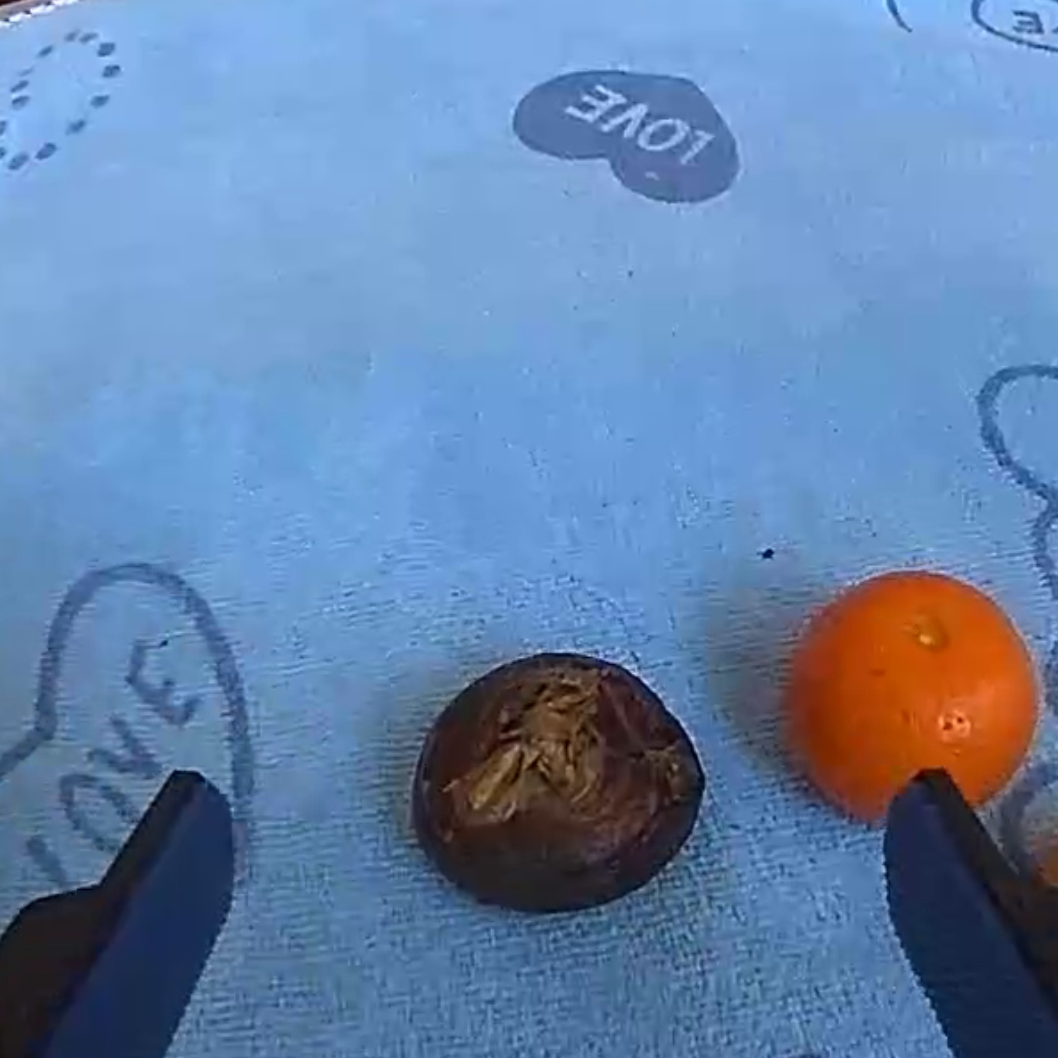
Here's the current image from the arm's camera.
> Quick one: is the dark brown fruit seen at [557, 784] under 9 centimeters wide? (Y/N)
Y
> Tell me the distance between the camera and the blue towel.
24.6 centimeters
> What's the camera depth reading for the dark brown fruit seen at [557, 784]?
14.9 centimeters
